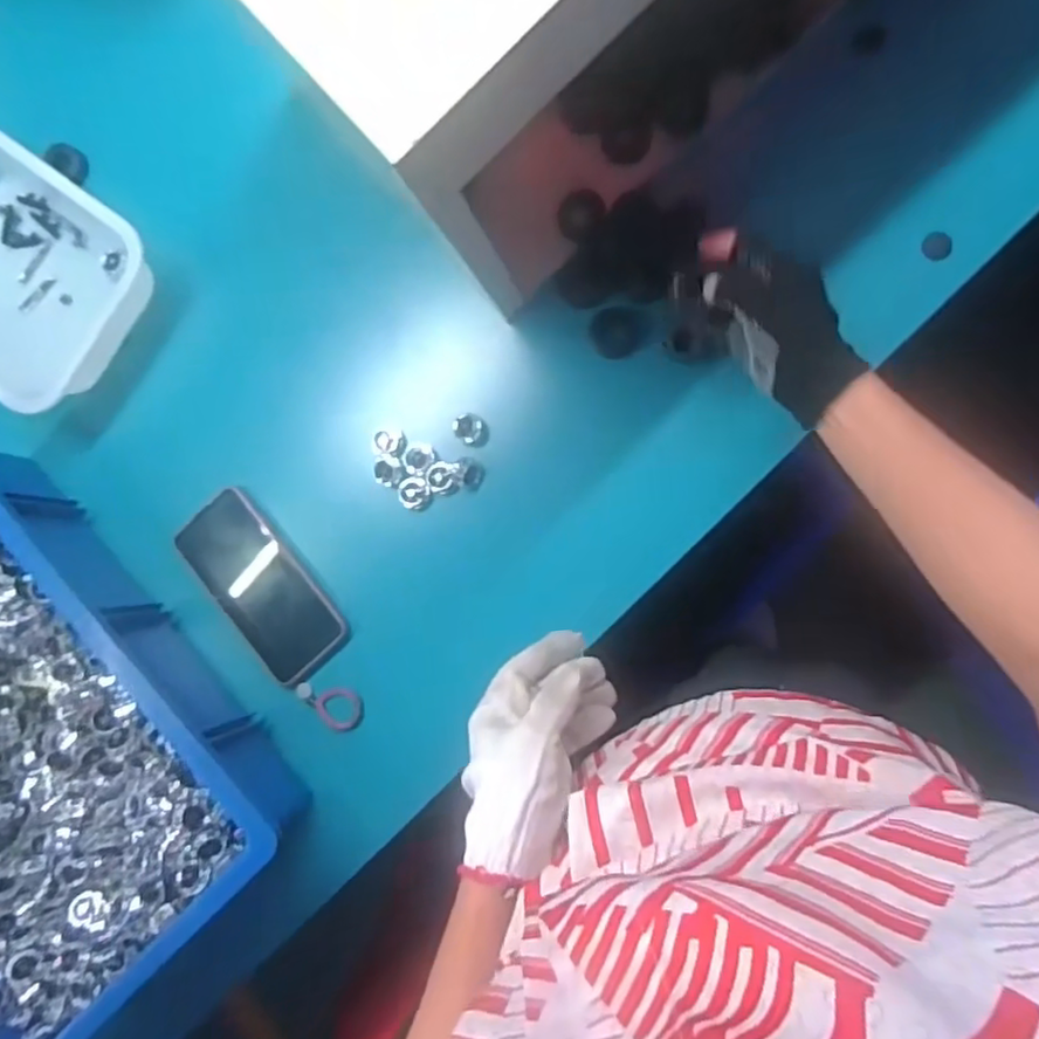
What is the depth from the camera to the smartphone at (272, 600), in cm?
64.5
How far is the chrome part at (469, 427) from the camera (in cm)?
61.5
